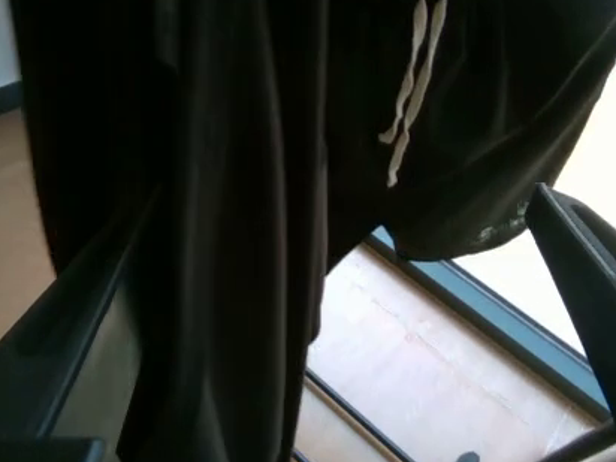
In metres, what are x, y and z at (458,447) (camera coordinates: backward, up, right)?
(-1.149, -0.518, 0.358)

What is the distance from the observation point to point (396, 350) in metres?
1.283

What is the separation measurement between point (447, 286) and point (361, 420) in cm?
45.8

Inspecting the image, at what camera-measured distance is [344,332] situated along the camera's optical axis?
4.260 ft

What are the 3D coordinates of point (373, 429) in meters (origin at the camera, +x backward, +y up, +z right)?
(-1.148, -0.472, 0.154)

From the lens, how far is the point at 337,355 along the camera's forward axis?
1.257m

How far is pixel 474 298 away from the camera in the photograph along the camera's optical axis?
4.483 ft

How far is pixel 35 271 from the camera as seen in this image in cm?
134.8

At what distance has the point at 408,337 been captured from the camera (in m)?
1.313

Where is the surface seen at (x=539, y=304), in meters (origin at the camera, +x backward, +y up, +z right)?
(-1.343, -0.206, 0.647)

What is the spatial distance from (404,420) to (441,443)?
10.0 cm

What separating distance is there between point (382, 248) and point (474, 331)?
0.352m

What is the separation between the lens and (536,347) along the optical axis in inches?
50.82

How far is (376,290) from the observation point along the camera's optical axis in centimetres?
139.2

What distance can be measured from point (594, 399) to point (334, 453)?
671 millimetres

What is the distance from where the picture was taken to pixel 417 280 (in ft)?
4.679
